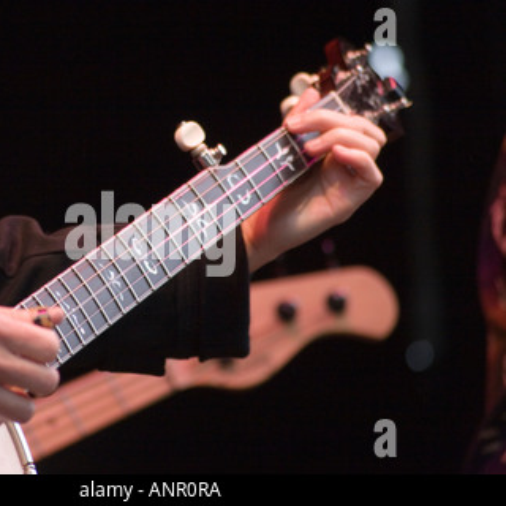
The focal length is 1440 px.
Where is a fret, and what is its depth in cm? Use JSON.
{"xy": [89, 293], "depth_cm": 99.4}
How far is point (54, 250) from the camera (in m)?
1.070
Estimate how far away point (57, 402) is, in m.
1.434
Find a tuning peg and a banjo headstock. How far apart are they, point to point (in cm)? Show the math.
Tuning peg: pixel (198, 146), depth ≈ 107.1 cm
Banjo headstock: pixel (362, 86), depth ≈ 112.5 cm
Gap across the image ≈ 14.0 cm
Depth gap = 112.5 - 107.1 = 5.4 cm
Straight-line distance = sqrt(gap across the image^2 + depth gap^2) = sqrt(14.0^2 + 5.4^2) = 15.0 cm
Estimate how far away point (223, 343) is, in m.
1.064
